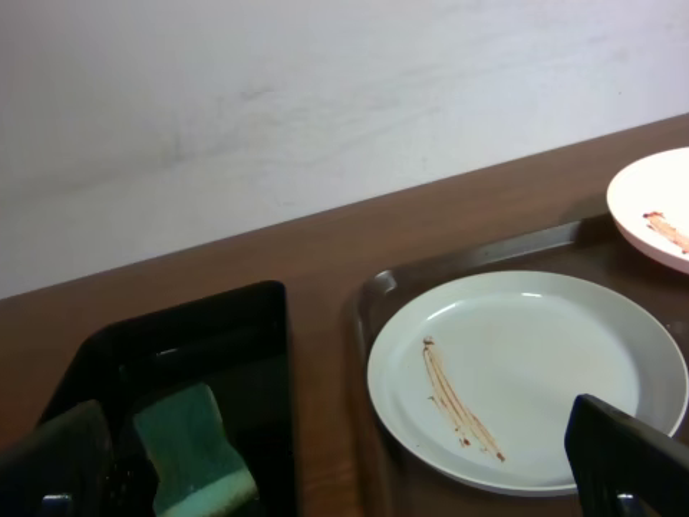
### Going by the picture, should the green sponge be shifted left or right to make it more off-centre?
left

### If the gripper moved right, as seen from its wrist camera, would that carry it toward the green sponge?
no

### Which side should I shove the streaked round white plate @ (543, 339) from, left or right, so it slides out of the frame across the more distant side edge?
right

